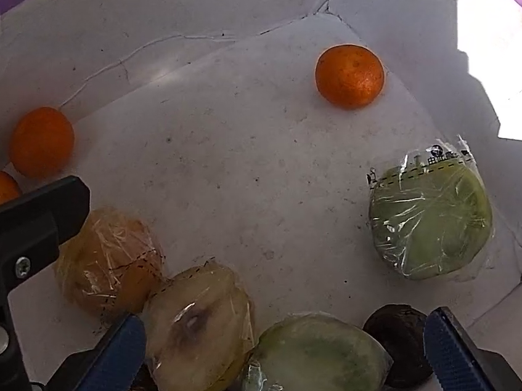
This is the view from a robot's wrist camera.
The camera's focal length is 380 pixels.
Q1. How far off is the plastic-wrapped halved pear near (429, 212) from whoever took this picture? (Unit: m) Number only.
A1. 0.171

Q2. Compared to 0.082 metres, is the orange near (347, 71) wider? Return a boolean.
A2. False

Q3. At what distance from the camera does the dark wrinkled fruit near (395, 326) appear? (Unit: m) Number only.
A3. 0.162

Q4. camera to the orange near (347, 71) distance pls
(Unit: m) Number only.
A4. 0.209

